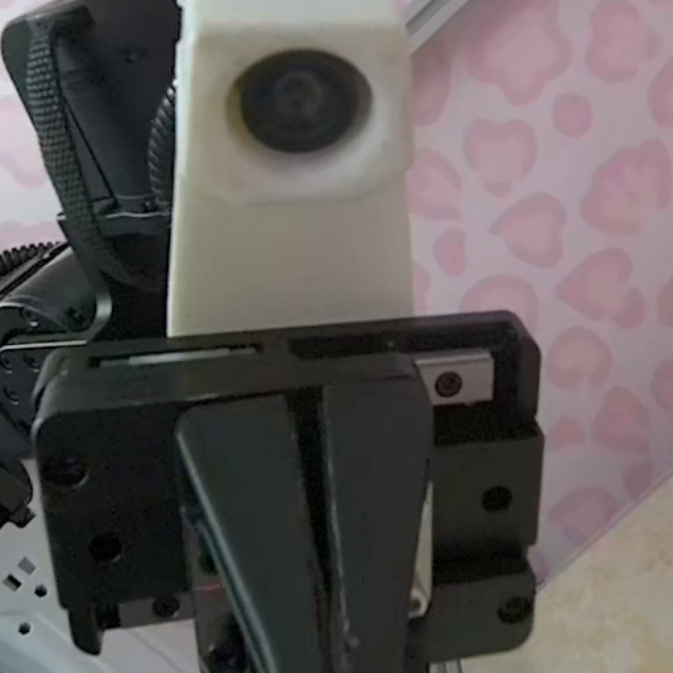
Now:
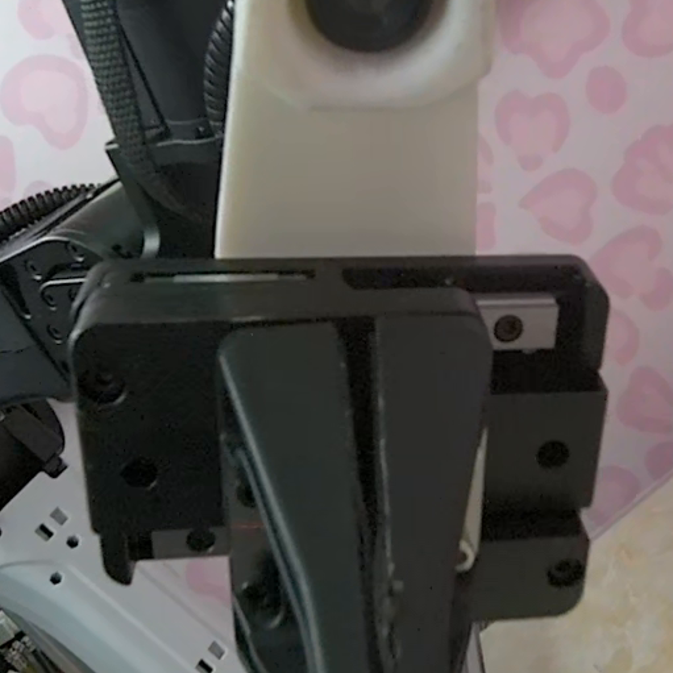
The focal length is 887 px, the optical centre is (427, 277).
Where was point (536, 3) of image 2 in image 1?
[500, 32]
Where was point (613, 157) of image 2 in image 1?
[580, 181]
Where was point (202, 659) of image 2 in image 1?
out of view
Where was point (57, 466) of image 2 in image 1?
[24, 516]
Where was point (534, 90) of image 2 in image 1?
[500, 117]
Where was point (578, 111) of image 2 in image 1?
[545, 136]
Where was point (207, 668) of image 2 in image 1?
out of view
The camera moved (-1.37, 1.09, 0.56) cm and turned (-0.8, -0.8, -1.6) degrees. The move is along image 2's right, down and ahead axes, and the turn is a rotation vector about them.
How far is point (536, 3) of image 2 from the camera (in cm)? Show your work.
Match in image 1: (500, 32)
Lens distortion: small, but non-square pixels can throw off triangulation
Estimated depth ≈ 72.3 cm
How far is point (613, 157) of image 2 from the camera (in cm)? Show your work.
Match in image 1: (580, 181)
Lens distortion: small, but non-square pixels can throw off triangulation
Estimated depth ≈ 75.1 cm
